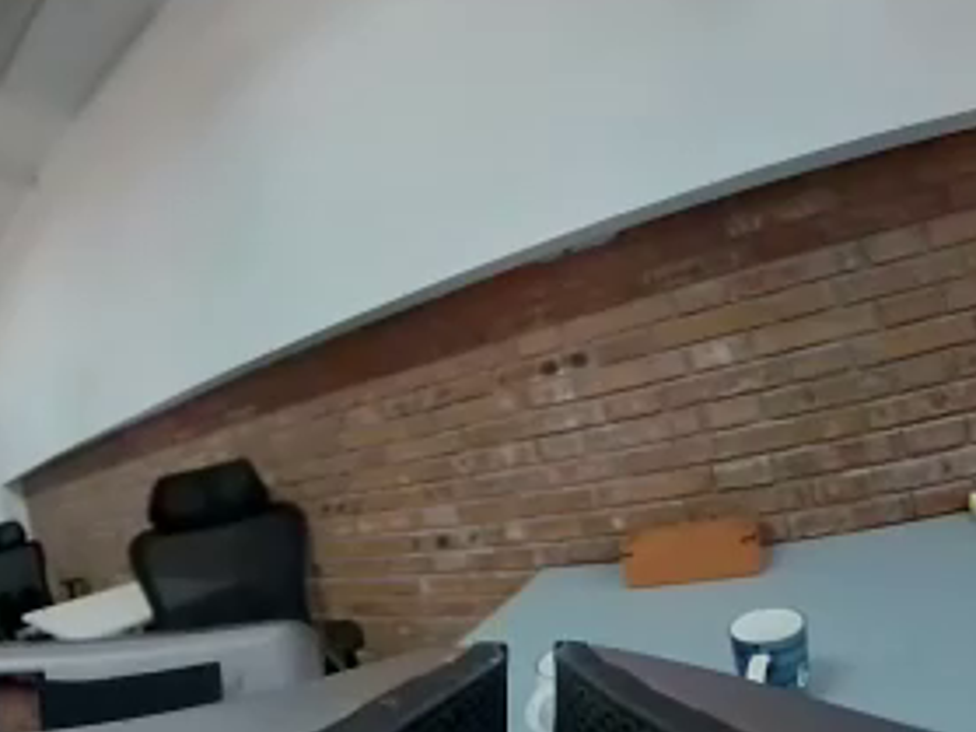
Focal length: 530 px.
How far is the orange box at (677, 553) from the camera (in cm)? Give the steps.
True size ≈ 23.2 cm
Edges: (625, 559), (761, 544)
Size in the image = √((761 − 625)² + (559 − 544)²) = 137 px
Depth = focal length × true size / size in the image = 530 × 23.2 / 137 = 89.8 cm
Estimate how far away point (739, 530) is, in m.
0.83
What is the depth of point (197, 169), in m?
1.50
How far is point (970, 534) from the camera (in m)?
0.67
